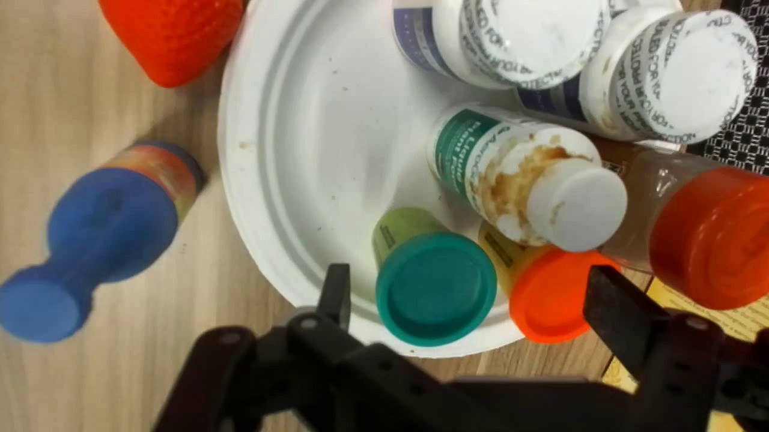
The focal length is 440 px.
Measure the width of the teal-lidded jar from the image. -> 4.8 centimetres.
